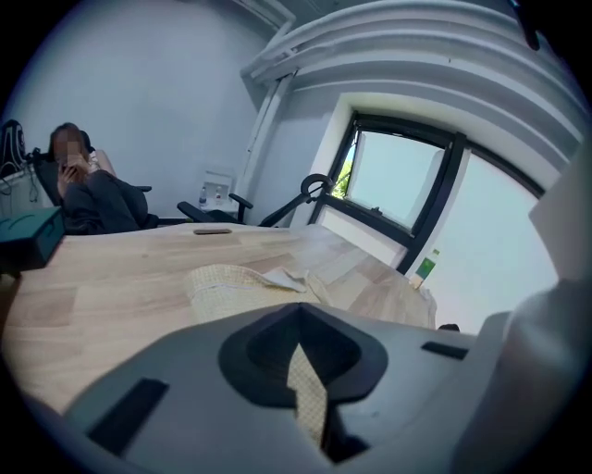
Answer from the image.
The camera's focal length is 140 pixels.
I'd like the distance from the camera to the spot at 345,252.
62.2 cm

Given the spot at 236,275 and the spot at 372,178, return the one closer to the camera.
the spot at 236,275

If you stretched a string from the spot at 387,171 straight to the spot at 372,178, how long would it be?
15.6 cm

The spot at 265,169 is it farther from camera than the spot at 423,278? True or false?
true

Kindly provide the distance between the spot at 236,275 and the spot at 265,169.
151.1 cm

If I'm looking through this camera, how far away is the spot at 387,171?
109.3 cm

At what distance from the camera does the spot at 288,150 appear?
124.0 cm

